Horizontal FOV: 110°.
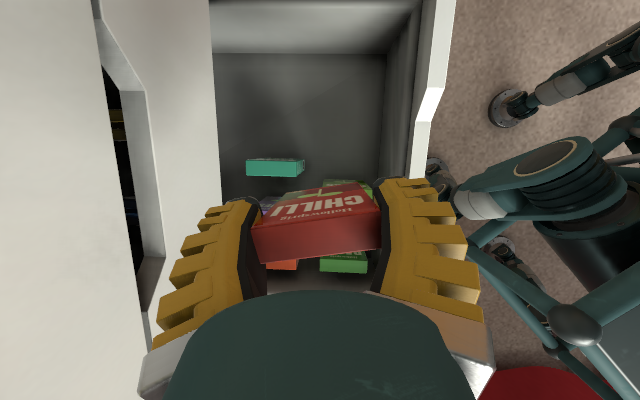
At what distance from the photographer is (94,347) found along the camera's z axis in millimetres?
103

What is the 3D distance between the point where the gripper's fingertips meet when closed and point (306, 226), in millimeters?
19

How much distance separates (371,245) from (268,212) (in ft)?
0.19

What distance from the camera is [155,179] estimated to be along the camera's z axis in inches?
5.42

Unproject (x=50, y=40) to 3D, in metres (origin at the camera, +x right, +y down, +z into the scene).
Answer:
(-0.099, -0.058, 0.084)

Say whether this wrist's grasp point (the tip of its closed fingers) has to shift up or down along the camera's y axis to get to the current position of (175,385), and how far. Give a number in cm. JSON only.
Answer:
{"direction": "down", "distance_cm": 2.1}

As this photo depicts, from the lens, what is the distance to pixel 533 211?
292mm

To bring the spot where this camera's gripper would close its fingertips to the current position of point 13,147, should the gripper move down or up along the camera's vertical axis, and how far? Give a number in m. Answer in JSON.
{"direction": "up", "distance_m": 0.029}

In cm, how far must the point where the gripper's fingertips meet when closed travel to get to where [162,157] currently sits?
10.6

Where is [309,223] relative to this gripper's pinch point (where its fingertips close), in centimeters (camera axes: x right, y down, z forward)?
(-0.4, -0.1, -1.8)

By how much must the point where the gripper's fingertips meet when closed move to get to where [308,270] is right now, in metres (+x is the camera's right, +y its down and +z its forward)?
(-0.016, 0.091, 0.214)

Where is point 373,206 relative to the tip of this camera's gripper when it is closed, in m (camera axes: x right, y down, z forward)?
(0.025, -0.009, -0.014)

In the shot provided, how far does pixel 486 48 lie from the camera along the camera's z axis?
59.3 cm

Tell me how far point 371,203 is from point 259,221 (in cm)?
5.4

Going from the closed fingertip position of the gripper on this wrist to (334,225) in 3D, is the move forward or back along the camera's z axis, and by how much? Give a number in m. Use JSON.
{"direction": "back", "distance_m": 0.019}

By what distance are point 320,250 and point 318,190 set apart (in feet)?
0.24

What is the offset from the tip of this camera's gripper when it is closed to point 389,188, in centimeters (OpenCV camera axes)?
(3.2, -1.7, -1.5)

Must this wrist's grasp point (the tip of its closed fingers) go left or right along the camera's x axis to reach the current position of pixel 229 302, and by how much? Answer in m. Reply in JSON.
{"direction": "left", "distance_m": 0.025}

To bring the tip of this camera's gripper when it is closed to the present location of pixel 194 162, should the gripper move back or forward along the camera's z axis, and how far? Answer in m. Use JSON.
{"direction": "forward", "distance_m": 0.057}

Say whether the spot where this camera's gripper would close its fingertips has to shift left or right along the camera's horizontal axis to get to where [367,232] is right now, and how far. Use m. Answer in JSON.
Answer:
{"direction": "right", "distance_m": 0.021}
